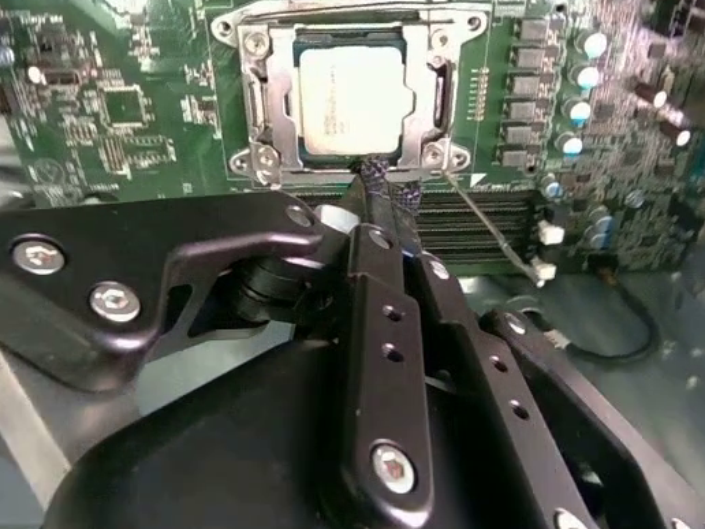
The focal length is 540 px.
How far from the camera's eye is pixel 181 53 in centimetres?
20.3

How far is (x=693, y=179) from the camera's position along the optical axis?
0.241 m

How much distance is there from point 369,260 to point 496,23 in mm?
138

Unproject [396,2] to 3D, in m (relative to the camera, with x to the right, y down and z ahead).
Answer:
(0.016, -0.096, 0.194)

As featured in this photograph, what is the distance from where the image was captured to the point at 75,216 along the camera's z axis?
0.261ft

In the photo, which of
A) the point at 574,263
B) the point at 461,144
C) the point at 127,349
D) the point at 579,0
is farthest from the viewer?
the point at 574,263

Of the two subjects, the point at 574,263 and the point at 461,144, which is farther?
the point at 574,263

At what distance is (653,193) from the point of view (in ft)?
0.806

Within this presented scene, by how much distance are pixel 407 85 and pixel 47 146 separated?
154 millimetres

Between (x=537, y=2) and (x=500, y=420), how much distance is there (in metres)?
0.173

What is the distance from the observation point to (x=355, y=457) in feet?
0.204

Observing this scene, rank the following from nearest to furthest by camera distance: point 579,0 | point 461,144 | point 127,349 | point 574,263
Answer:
point 127,349 < point 579,0 < point 461,144 < point 574,263

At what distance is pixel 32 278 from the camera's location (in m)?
0.067

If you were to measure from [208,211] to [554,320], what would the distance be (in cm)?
19.2

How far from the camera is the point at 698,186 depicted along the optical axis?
242 millimetres

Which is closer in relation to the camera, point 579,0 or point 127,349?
point 127,349

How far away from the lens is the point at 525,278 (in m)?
0.269

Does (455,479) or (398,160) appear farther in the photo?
(398,160)

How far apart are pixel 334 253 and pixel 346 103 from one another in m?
0.110

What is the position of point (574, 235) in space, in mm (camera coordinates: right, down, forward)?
(104, -14, 257)

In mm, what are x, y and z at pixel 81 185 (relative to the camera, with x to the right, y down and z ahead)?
(-120, -35, 234)

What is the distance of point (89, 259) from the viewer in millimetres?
74

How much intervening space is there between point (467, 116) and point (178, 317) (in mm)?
166
